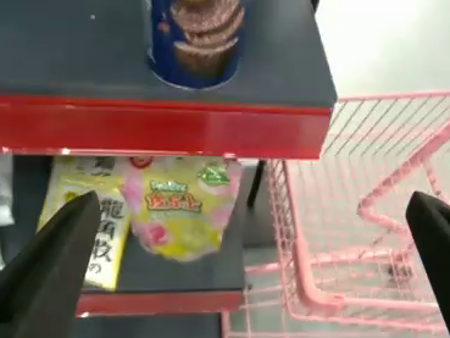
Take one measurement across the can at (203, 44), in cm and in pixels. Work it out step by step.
Real size ≈ 5.6 cm
Endpoints: (149, 44), (240, 44)
Size in pixels = 240 − 149 = 91 px
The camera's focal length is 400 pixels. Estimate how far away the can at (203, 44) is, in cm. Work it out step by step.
Distance = focal length × real size / size in pixels = 400 × 5.6 / 91 = 24.6 cm
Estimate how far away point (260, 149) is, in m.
0.29
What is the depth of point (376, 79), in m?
1.85
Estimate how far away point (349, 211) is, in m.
1.37
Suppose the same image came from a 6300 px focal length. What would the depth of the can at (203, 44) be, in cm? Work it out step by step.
Distance = focal length × real size / size in pixels = 6300 × 5.6 / 91 = 387.7 cm
